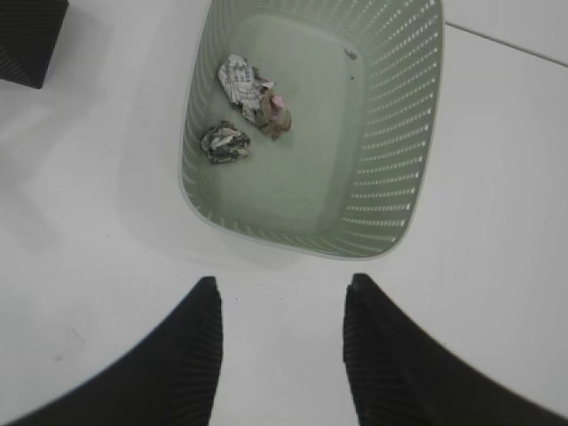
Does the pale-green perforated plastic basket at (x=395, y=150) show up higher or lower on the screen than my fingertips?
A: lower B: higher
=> B: higher
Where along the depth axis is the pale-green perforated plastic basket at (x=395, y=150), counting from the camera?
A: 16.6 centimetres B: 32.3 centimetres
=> B: 32.3 centimetres
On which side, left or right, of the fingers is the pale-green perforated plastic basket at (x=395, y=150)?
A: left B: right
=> B: right
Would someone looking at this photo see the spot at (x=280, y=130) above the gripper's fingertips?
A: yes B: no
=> A: yes
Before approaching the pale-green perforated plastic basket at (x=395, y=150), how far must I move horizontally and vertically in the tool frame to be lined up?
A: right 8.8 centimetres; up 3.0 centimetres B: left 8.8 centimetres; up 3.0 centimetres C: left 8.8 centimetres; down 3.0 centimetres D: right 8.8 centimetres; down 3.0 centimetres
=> D: right 8.8 centimetres; down 3.0 centimetres
